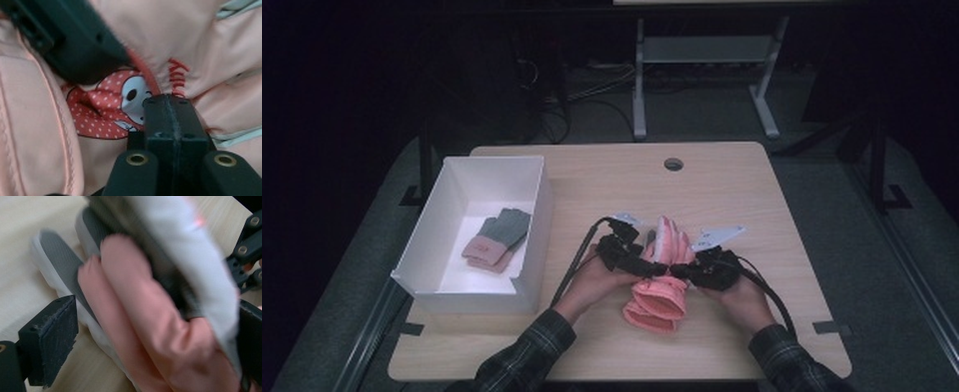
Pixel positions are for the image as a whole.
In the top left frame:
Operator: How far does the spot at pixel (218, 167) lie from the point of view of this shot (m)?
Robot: 0.066 meters.
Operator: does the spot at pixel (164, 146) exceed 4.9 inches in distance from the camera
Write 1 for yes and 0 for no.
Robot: 0
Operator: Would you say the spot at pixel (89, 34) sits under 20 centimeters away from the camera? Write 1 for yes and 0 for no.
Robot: 1
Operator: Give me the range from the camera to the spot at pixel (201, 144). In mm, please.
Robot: Roughly 75 millimeters.
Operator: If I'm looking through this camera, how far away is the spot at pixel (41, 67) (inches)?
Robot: I'd say 4.0 inches.
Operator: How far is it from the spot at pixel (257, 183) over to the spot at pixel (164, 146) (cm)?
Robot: 2.5 centimeters
